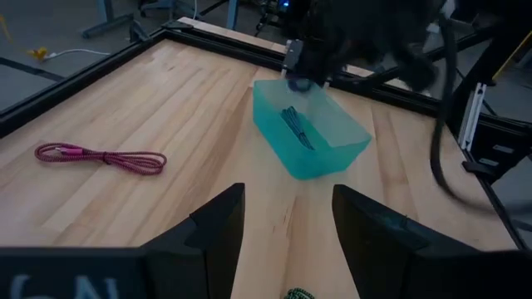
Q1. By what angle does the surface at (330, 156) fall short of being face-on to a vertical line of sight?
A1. 89 degrees

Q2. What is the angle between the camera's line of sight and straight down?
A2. 50 degrees

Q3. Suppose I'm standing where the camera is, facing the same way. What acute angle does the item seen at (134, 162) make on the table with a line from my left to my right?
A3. 0 degrees

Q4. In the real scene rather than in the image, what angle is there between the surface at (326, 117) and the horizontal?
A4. 88 degrees

